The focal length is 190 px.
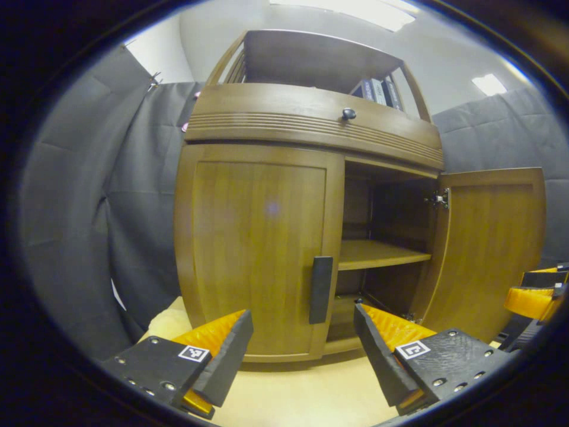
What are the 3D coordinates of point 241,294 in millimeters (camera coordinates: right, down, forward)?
(-85, 176, 329)

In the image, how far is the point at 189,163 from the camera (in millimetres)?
301

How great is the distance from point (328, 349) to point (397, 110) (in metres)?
0.720

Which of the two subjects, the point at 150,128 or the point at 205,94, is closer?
the point at 205,94

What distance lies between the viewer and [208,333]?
0.098 meters

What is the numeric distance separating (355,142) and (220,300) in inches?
17.56

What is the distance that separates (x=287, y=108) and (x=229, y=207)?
9.37 inches

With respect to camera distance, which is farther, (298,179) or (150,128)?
(150,128)

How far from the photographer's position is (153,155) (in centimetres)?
79.9

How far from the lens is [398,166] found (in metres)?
0.352

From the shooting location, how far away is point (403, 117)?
0.339 m

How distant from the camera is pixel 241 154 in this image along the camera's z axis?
31.3cm

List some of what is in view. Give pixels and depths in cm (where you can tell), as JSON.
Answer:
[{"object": "shoe cabinet", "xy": [276, 237], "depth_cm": 33.2}, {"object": "pale wooden floor", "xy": [300, 391]}]

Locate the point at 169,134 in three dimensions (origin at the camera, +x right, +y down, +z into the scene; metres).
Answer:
(-0.649, -0.491, 0.826)

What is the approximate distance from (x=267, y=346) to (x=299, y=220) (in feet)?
1.146

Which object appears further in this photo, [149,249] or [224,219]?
[149,249]

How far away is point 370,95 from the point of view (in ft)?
1.561

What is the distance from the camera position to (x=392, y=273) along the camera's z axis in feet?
1.875
